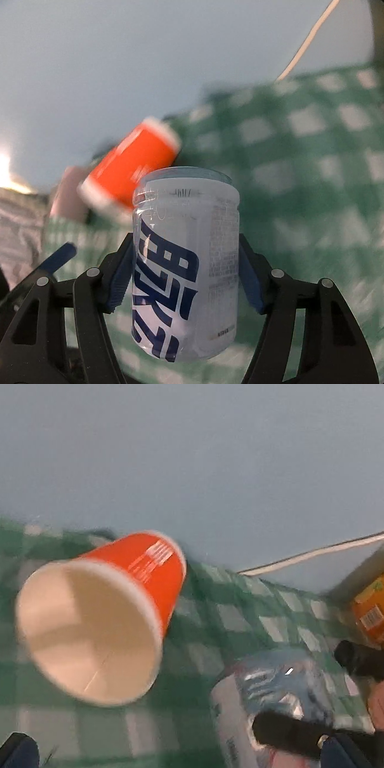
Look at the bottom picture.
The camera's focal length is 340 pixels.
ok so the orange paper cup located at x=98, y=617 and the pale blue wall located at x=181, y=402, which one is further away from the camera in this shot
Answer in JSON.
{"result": "pale blue wall"}
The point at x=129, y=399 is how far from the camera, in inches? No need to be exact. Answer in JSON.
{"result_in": 9}
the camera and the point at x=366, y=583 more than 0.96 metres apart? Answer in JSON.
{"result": false}
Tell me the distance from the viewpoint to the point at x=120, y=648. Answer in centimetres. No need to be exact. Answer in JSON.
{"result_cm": 20}
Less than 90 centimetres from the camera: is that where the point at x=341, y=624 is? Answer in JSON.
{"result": true}
